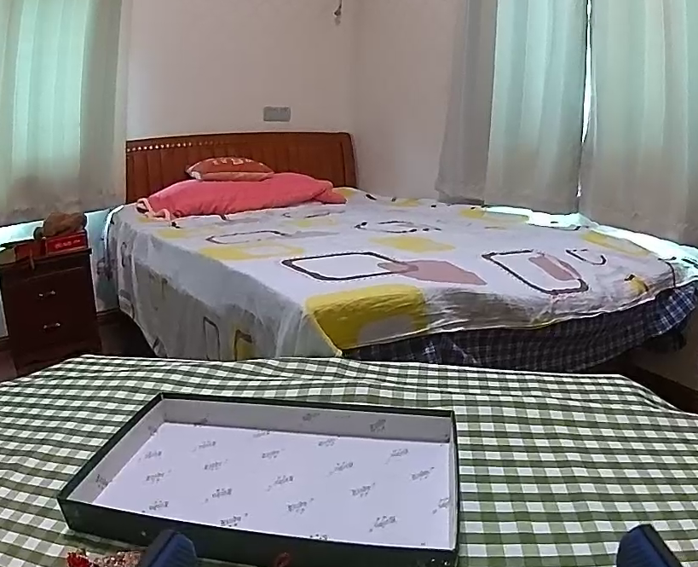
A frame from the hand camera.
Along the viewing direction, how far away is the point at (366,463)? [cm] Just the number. 47.9
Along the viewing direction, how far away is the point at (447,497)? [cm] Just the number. 42.0
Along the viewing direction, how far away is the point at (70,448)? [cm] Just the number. 50.5
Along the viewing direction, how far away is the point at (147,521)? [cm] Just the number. 34.7
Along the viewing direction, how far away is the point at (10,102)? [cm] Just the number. 204.4
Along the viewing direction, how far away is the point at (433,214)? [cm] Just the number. 205.2
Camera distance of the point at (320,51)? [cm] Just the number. 304.3
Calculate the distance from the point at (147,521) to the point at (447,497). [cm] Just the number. 25.4
